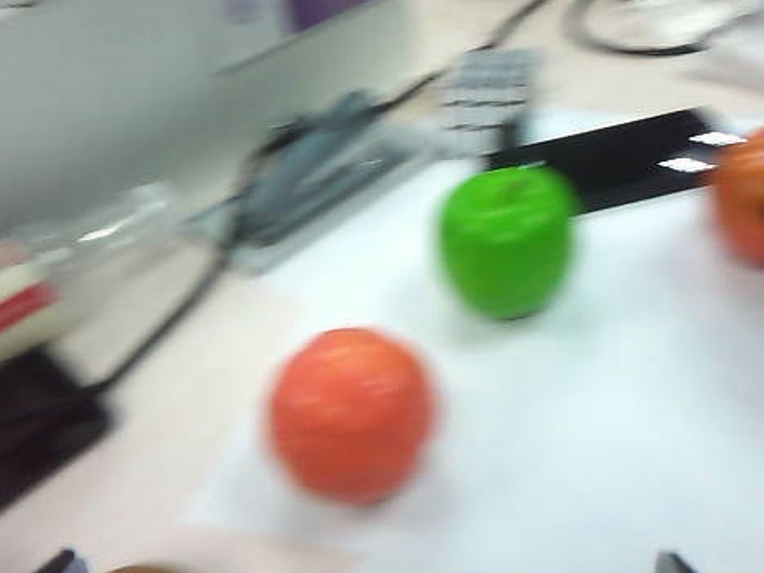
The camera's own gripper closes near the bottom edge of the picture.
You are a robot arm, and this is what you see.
The remaining forward travel before the fingers are even with the apple at 506,240 is twenty-six centimetres.
For the fingers to line up with the apple at 506,240, the hand should shift four centimetres right.
